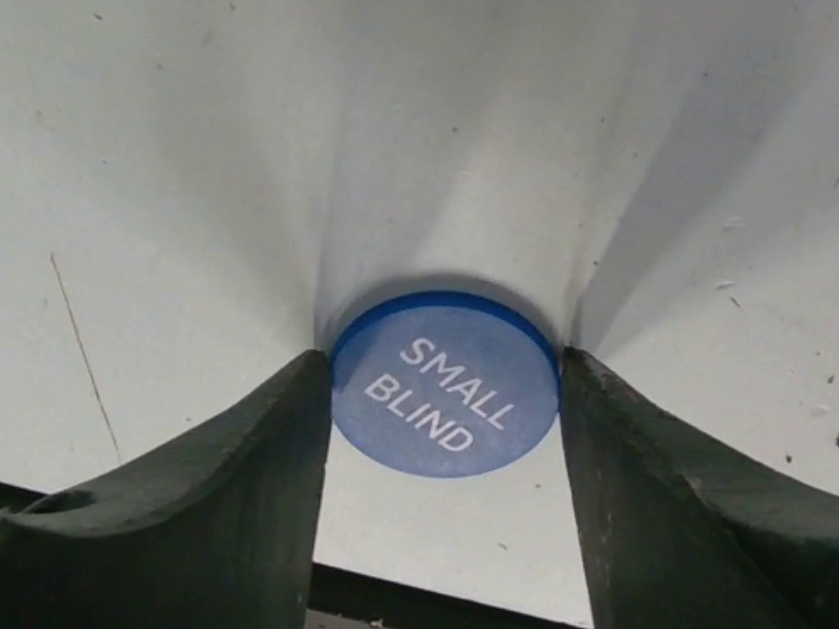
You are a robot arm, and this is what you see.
1. Estimate the straight-line distance from the gripper tips to the blue SMALL BLIND button. Use inches.
0.2 inches
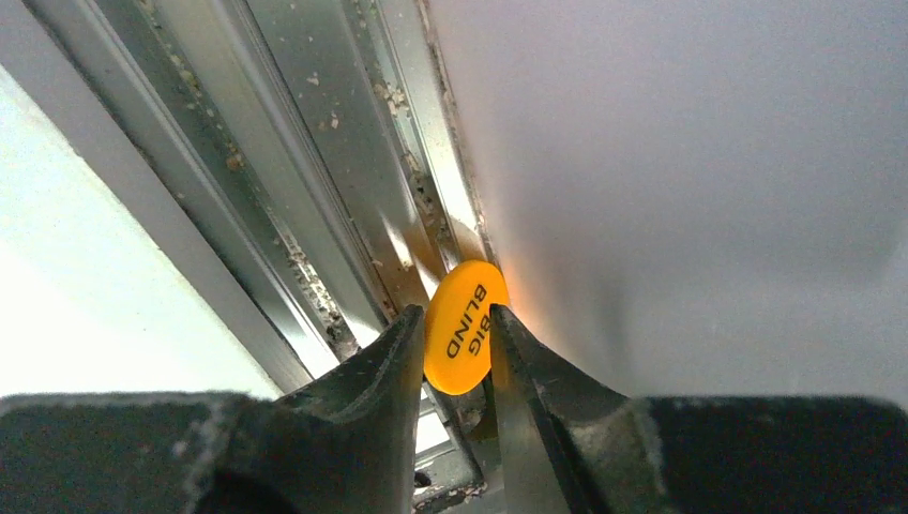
2. Estimate the straight-line distance from the gripper tips to the thin round orange button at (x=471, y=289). Use inches.
0.5 inches
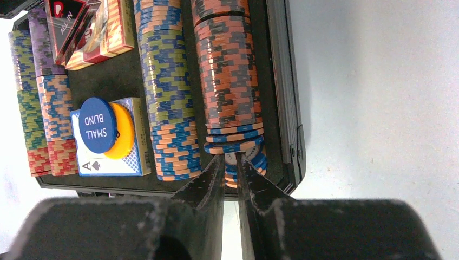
3. Estimate the straight-line distance from the gripper tips to the blue chip at (x=98, y=119).
[A] 7.0 inches
[B] 4.9 inches
[B] 4.9 inches
